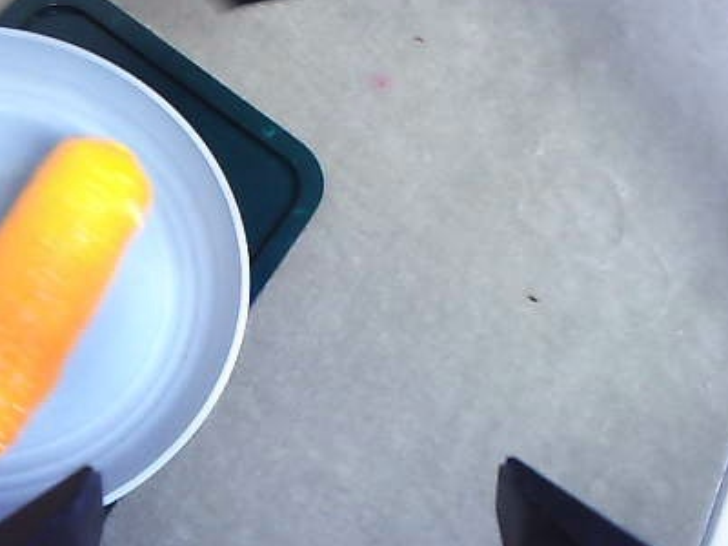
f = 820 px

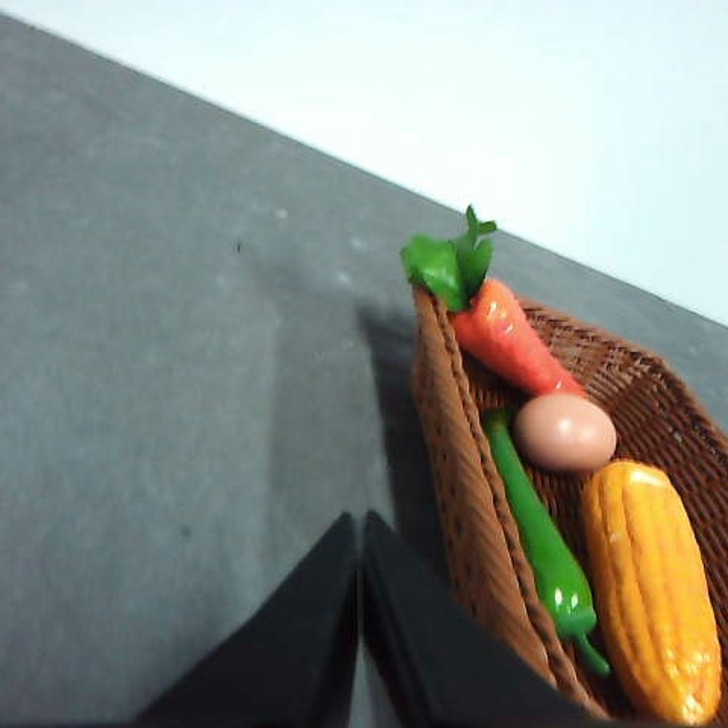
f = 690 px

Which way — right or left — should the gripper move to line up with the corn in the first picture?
Left.
